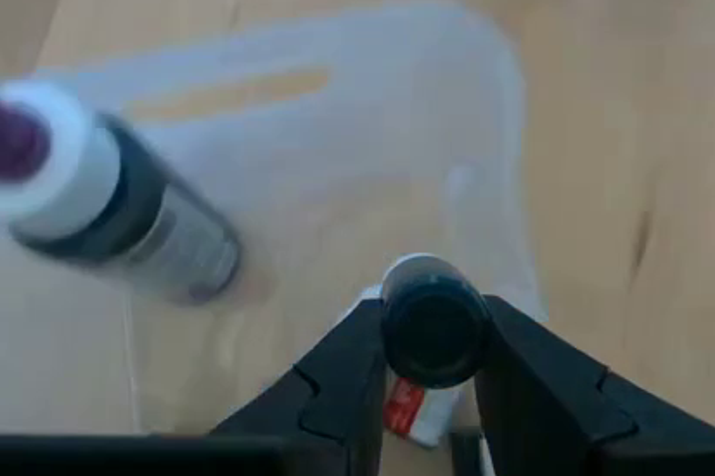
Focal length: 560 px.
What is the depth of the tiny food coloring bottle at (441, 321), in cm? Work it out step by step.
Real size: about 1.7 cm
Edge pixels: (383, 321), (487, 321)
Size in pixels = 487 - 383 = 104 px
Depth = focal length * real size / size in pixels = 560 * 1.7 / 104 = 9.2 cm
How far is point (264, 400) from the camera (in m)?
0.066
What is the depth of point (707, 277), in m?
0.194
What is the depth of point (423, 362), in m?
0.089
